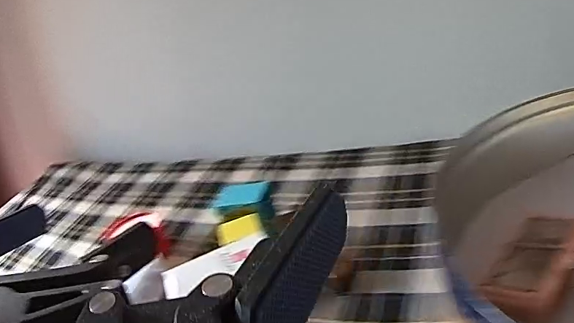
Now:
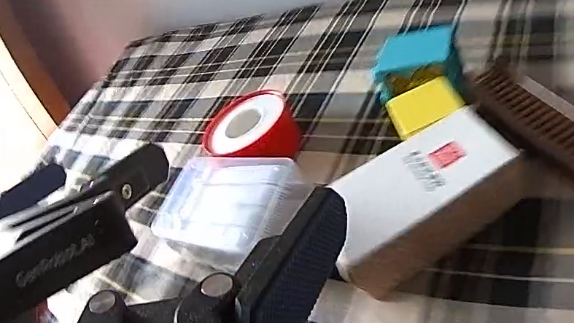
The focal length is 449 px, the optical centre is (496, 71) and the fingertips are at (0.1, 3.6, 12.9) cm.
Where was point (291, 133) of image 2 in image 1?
[166, 243]
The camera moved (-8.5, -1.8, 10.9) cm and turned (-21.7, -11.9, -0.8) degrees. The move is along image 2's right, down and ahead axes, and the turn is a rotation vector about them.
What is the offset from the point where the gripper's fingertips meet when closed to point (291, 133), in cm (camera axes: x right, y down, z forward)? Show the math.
Match in image 1: (166, 243)
Lens distortion: too large to triangulate
Depth ≈ 22.5 cm
Right of the camera ≈ -11.2 cm
Down from the camera ≈ 3.4 cm
Offset = (right, down, depth) - fingertips = (-11.2, 3.4, 22.5) - (0.1, 3.6, 12.9) = (-11.3, -0.2, 9.6) cm
Between the fingers? no
